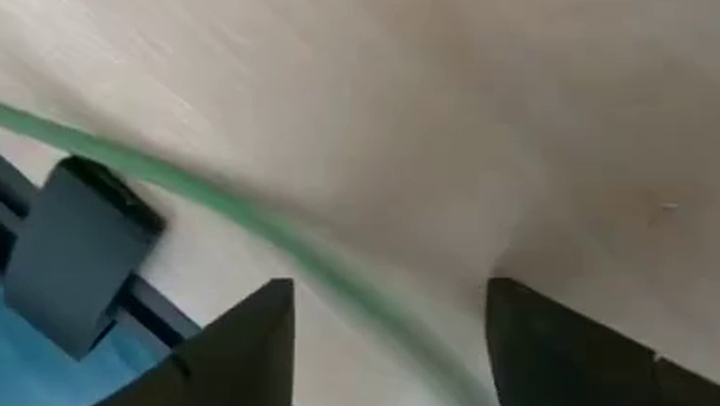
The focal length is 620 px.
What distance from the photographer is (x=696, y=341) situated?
0.341 feet

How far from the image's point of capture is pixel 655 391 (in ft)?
0.220

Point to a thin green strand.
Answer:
(192, 194)

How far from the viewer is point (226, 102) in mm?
107

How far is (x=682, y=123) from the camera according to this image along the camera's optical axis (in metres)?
0.088

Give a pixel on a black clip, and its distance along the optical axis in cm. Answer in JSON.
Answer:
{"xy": [81, 249], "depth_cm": 12.5}

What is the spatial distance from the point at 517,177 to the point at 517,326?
2.3cm

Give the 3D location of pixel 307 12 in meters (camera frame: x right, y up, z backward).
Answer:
(-0.008, 0.029, -0.095)

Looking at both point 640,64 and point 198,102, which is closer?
point 640,64

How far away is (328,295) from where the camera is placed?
0.121m

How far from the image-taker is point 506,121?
0.095 m

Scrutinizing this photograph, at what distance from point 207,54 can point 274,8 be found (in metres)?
0.015

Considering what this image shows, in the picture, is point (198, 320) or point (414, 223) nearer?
point (414, 223)

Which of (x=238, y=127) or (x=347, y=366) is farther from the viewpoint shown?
(x=347, y=366)

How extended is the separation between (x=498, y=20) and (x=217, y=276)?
77 mm

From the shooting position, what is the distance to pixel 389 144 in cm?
10.2

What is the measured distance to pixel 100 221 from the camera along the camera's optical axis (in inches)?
4.78

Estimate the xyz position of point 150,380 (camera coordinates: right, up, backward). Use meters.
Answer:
(-0.023, -0.020, -0.068)
